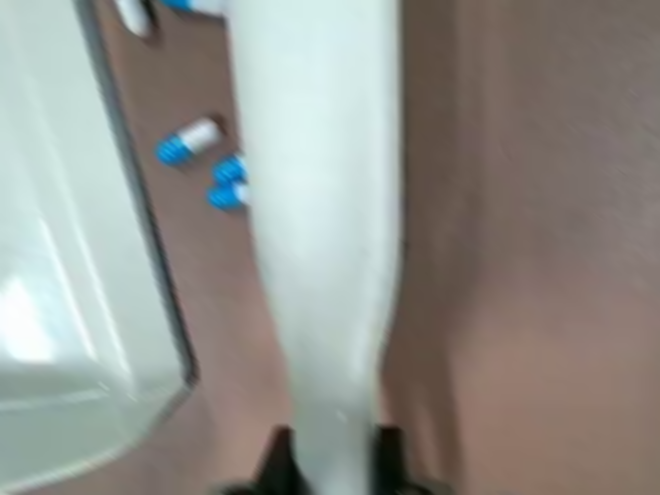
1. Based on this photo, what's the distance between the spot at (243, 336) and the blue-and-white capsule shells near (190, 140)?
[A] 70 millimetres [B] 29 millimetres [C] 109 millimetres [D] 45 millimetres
A
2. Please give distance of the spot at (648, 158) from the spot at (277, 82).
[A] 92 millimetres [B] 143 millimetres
B
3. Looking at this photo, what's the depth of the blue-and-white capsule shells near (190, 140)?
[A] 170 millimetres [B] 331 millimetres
A
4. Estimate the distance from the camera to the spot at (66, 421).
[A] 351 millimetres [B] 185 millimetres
B
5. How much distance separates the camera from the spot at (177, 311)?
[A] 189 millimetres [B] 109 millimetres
A
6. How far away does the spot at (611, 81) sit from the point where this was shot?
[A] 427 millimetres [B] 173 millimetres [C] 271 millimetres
B
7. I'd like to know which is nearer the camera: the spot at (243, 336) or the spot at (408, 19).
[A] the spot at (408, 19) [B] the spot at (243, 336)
A
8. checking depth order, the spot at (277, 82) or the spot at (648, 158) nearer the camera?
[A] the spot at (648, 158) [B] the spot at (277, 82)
B
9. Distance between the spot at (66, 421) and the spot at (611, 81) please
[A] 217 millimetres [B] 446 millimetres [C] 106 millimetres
A
